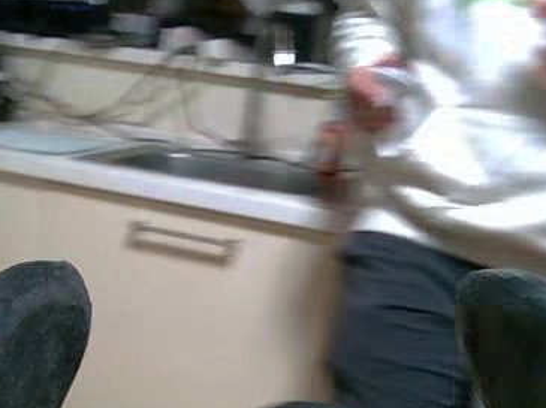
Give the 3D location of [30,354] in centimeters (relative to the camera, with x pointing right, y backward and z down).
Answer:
(-3.1, -7.4, 1.9)

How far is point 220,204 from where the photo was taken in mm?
953

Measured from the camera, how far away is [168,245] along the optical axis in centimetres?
98.3

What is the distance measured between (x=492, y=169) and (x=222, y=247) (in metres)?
0.427

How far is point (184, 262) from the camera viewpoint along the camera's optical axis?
3.232 ft

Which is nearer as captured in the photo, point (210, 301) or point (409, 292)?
point (409, 292)

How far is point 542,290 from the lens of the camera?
88 mm

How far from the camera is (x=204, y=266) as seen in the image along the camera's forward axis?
3.220ft

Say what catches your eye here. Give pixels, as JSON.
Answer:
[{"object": "cream cabinets", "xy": [118, 338]}]

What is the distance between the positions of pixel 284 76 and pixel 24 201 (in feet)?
1.759

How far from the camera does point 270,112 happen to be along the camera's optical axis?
1228 millimetres

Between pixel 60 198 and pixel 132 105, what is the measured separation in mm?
351

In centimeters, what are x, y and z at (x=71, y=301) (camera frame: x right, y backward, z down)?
(-3.0, -8.8, 1.5)

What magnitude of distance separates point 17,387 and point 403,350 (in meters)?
0.699

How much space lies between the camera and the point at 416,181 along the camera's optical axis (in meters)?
0.771

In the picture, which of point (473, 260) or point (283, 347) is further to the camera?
point (283, 347)

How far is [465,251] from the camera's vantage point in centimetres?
75.9

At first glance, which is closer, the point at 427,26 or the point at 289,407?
the point at 289,407
